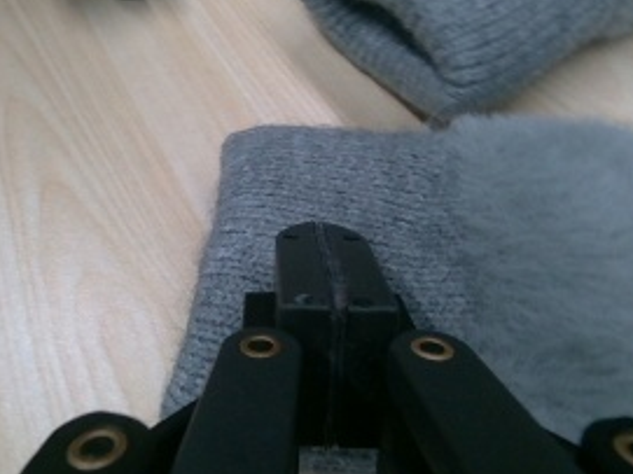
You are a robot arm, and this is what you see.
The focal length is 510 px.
Is the surface at (106, 57) in front of the surface at (171, 232), as seen from the camera? -> Nope
Estimate the camera's range to the surface at (71, 309). -> Somewhere near 0.140 m.
what depth is the surface at (428, 110) at -> Its depth is about 0.142 m.
